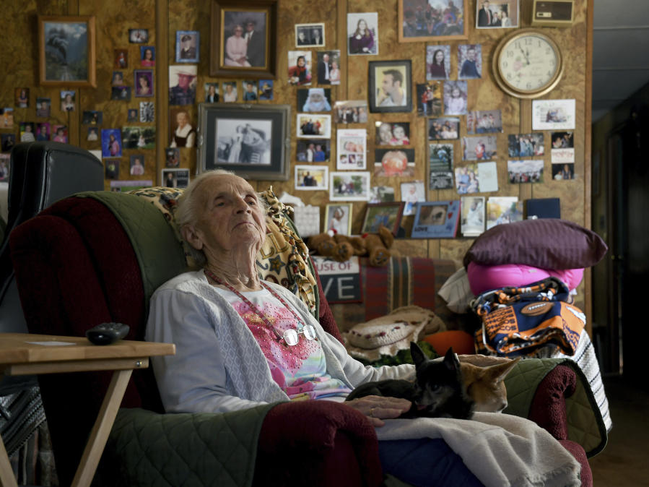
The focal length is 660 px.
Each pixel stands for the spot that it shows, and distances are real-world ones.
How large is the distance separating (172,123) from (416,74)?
150 centimetres

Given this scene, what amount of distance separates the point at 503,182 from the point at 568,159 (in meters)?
0.40

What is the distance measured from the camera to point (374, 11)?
394 centimetres

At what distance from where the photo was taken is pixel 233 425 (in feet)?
3.98

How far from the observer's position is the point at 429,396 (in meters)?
1.39

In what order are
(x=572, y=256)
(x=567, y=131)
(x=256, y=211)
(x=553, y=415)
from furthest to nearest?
(x=567, y=131) > (x=572, y=256) > (x=256, y=211) > (x=553, y=415)

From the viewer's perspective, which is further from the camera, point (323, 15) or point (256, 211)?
point (323, 15)

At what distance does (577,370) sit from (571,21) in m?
2.74

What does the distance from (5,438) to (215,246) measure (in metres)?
1.07

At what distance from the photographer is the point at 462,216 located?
388 cm

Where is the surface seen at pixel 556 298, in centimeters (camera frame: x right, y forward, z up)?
(107, 305, -26)

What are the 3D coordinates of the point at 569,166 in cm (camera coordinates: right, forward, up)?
(143, 385, 45)

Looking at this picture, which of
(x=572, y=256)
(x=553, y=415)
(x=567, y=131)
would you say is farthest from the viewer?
(x=567, y=131)

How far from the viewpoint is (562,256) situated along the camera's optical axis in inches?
125

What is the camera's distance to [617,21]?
15.6 ft

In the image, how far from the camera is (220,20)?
3946 millimetres

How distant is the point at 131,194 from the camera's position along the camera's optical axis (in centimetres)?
187

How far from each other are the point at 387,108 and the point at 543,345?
5.73 ft

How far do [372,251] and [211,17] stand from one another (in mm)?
1715

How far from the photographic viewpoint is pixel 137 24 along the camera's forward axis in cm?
399

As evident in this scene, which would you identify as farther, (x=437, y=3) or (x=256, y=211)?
(x=437, y=3)

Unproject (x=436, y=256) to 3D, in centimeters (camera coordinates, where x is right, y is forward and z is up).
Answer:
(66, 390, -7)

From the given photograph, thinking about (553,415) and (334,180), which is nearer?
(553,415)
